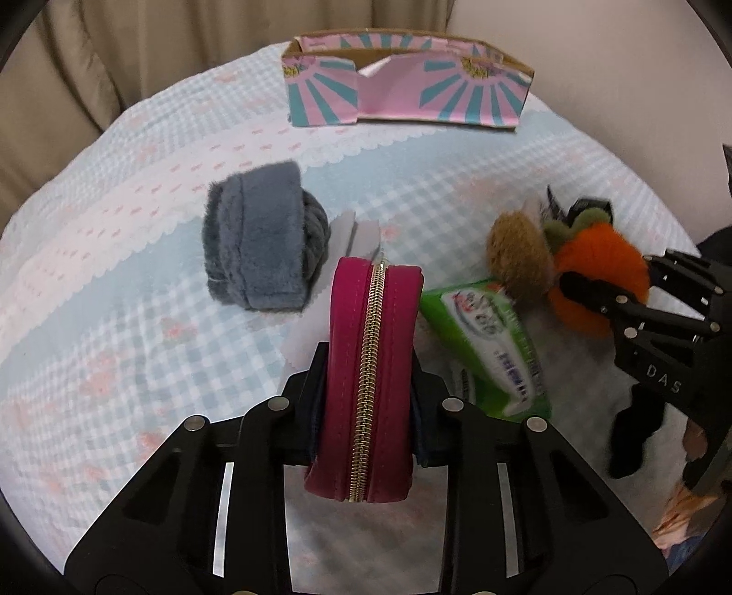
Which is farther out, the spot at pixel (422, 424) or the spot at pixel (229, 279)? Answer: The spot at pixel (229, 279)
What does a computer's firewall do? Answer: It monitors network traffic and blocks connections that its rules don't allow.
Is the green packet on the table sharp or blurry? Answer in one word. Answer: Blurry
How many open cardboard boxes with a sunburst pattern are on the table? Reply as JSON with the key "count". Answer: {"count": 1}
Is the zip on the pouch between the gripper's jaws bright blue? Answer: No, it's gold-coloured.
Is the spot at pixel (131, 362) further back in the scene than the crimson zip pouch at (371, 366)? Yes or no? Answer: Yes
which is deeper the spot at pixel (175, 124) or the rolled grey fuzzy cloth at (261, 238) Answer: The spot at pixel (175, 124)
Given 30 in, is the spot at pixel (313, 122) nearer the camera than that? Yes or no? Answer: Yes
